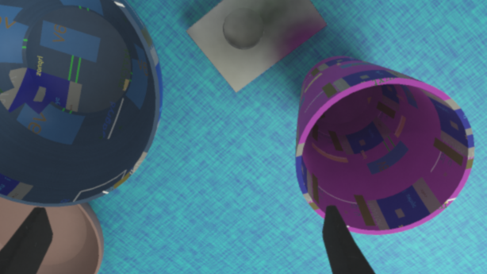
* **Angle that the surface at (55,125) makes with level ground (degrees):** 50 deg
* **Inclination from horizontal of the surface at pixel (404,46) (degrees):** 0 deg
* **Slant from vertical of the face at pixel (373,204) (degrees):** 6 deg
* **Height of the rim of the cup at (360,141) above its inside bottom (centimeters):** 11.8cm
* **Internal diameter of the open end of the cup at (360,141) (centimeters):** 8.0cm
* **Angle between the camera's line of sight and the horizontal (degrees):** 67 deg
